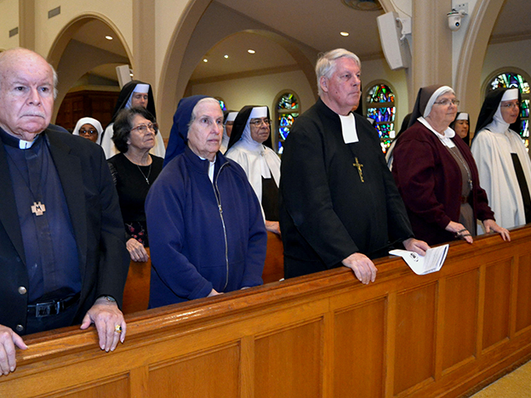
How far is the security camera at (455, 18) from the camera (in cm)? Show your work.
Endpoints: (452, 8), (452, 31)
Real span ≈ 24.5 cm
Apparent span = 31 - 8 = 23 px
Focal length ≈ 550 px
Distance = focal length × real span / apparent span = 550 × 24.5 / 23 = 585.9 cm
